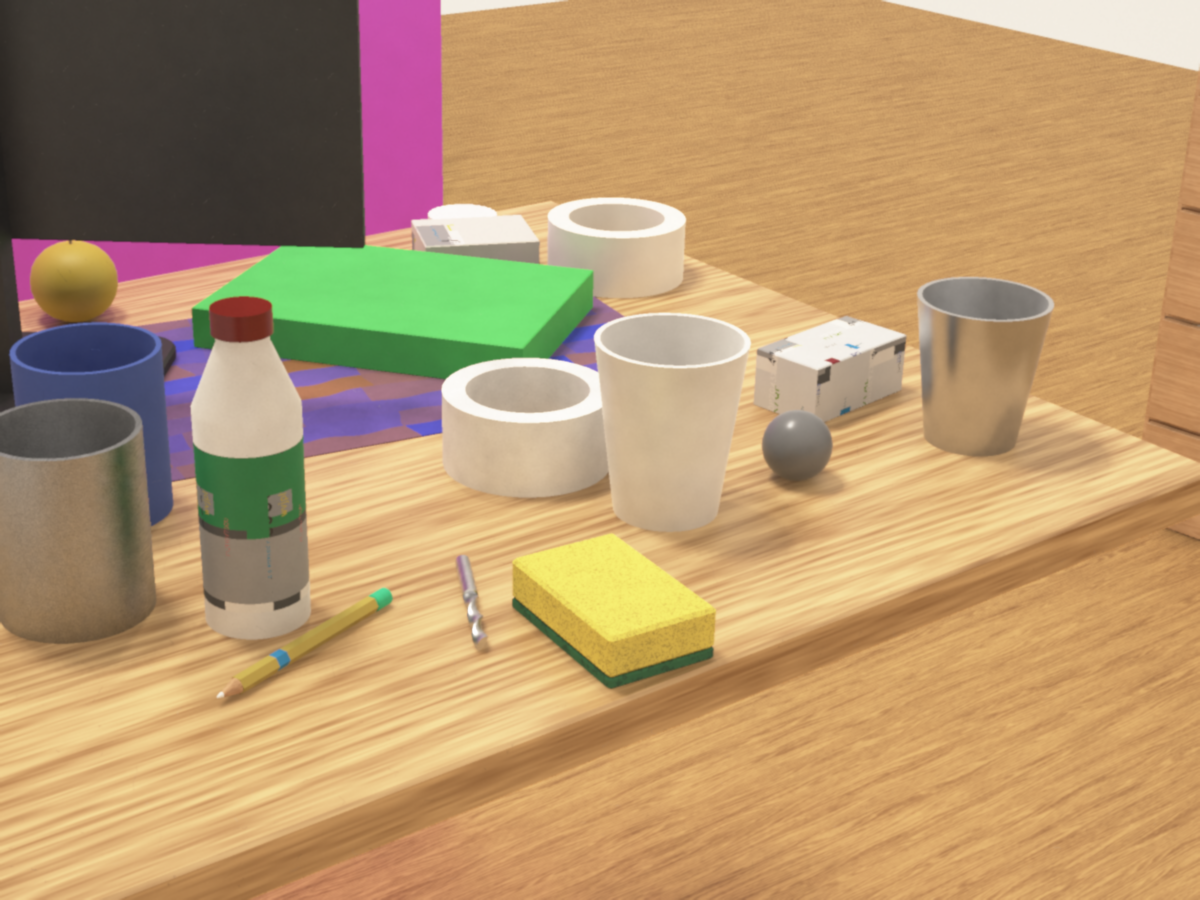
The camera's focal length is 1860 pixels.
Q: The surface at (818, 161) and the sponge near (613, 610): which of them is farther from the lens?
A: the surface at (818, 161)
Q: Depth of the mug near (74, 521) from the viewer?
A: 0.90 m
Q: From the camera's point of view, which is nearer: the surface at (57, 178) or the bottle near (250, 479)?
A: the bottle near (250, 479)
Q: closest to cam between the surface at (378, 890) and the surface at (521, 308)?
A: the surface at (521, 308)
